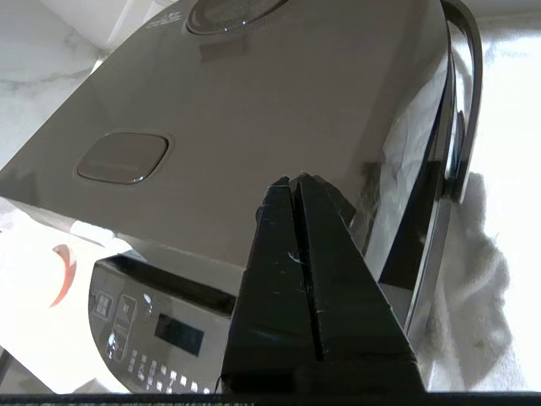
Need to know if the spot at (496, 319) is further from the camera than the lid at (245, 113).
yes
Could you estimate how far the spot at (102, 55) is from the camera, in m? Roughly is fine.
About 0.77 m.
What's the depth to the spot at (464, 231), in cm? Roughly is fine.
Roughly 34 cm.
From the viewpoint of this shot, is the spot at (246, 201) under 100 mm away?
no
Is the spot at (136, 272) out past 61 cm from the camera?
no
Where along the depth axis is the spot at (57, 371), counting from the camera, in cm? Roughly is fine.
The depth is 56 cm.
